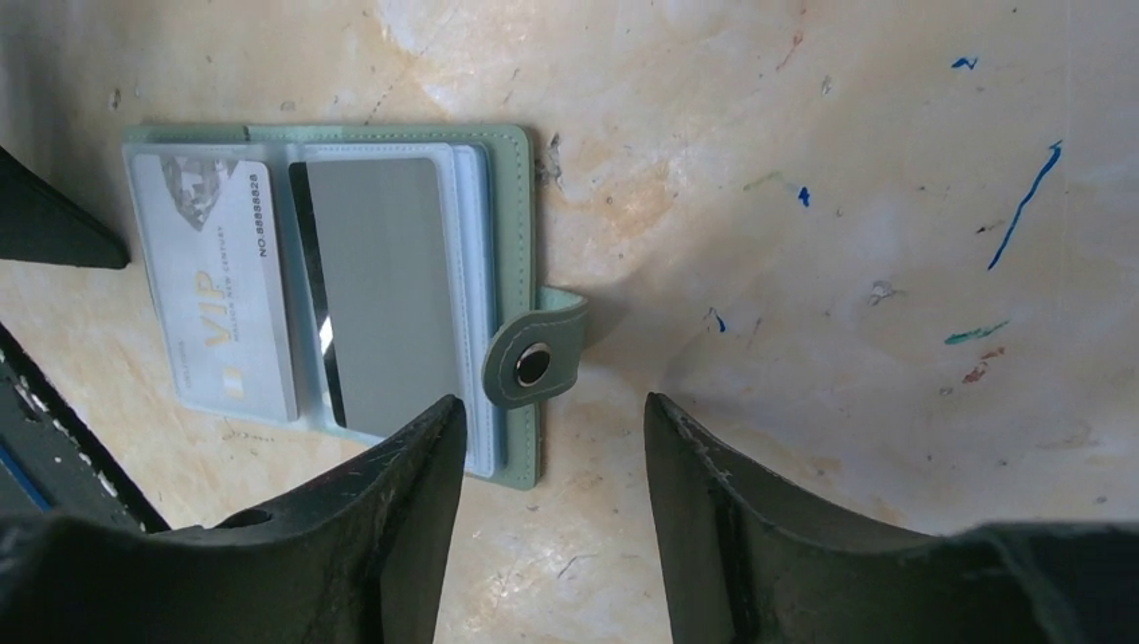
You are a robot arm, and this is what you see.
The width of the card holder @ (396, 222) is 9.7 centimeters.
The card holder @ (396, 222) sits 15.7 centimeters from the camera.
